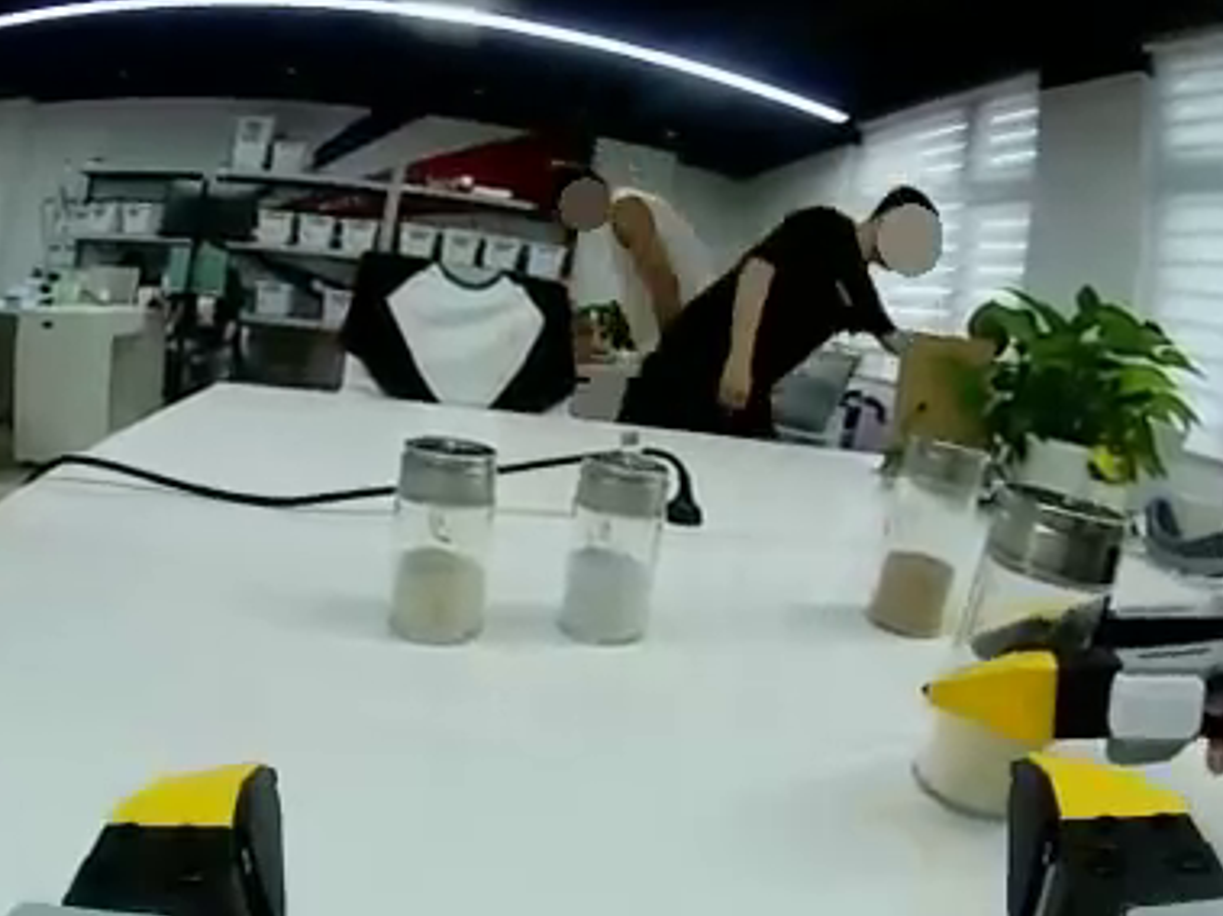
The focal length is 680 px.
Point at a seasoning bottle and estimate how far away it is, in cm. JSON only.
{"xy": [446, 472], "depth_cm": 28.2}
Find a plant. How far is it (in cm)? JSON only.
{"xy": [1085, 375], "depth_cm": 79.7}
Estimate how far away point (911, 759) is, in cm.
25.5
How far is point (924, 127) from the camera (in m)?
3.332
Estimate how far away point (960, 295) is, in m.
3.070
